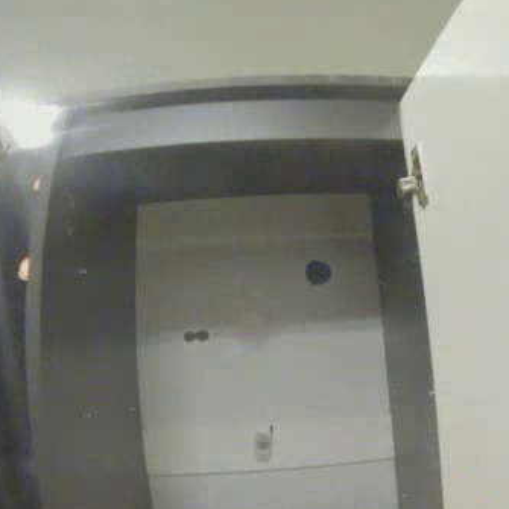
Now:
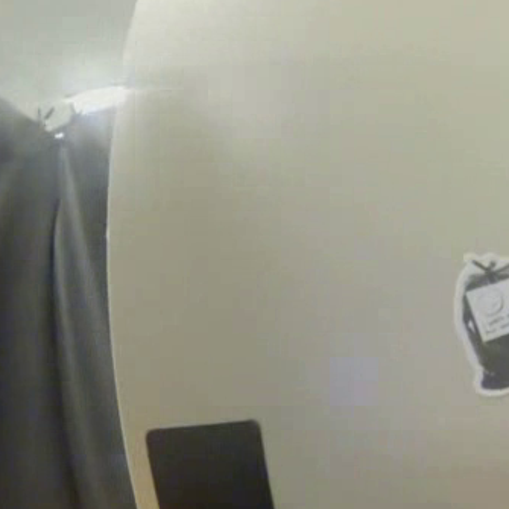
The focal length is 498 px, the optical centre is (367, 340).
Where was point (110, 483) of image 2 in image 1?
[14, 483]
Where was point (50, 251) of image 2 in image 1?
out of view
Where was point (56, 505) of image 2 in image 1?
out of view
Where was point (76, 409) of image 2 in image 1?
out of view
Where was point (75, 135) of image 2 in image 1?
out of view
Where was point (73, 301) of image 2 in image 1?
out of view
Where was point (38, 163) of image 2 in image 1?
out of view
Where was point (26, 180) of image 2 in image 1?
out of view
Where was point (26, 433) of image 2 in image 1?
out of view
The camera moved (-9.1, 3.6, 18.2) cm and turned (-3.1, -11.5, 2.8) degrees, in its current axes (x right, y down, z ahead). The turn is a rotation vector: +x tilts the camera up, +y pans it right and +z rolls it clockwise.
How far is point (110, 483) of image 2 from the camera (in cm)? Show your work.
Match in image 1: (14, 483)
Lens distortion: too large to triangulate
Depth ≈ 71.4 cm
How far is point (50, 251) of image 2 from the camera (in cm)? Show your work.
Match in image 1: out of view, so can't triangulate
Depth ≈ 83.0 cm
